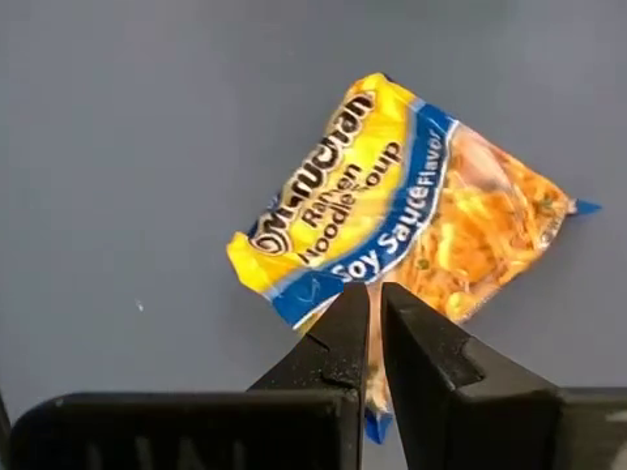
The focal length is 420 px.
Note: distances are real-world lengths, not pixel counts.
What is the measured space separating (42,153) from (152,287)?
13.2 centimetres

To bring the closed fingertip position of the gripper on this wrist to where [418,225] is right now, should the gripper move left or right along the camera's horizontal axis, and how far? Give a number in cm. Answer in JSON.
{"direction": "right", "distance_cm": 2.3}

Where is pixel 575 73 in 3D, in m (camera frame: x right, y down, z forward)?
(0.115, -0.071, 0.178)

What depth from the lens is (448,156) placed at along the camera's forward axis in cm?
16.1

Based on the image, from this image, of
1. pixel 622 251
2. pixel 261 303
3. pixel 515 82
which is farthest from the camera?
pixel 261 303

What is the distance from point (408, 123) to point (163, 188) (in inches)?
5.99

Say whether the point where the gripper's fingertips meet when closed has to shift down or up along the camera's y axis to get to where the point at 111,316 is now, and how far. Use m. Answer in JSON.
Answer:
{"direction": "down", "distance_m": 0.030}

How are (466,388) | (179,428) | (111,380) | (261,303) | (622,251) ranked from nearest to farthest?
1. (179,428)
2. (466,388)
3. (622,251)
4. (261,303)
5. (111,380)

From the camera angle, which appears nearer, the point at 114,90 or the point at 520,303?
the point at 520,303

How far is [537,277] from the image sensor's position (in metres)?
0.175

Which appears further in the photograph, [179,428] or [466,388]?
[466,388]

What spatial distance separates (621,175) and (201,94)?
21.7cm

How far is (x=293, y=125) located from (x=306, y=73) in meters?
0.029

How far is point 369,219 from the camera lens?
17.0cm

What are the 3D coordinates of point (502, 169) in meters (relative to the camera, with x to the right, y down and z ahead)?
(0.071, -0.025, 0.154)

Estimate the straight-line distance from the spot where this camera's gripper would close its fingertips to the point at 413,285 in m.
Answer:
0.055

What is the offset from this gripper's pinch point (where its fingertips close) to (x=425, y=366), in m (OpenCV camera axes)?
(0.001, 0.003, -0.041)

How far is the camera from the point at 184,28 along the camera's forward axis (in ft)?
0.856

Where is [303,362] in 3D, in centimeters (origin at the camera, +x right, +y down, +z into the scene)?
(-0.1, 2.0, 6.6)

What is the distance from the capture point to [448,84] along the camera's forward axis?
0.198 metres

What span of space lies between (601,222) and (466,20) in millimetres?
112

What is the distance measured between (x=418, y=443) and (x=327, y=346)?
2.4 cm

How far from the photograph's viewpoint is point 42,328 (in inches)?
10.88

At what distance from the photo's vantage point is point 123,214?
0.262 m

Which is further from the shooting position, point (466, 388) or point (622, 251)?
point (622, 251)

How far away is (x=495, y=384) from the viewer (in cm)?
5.8

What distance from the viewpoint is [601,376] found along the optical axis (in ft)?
0.533
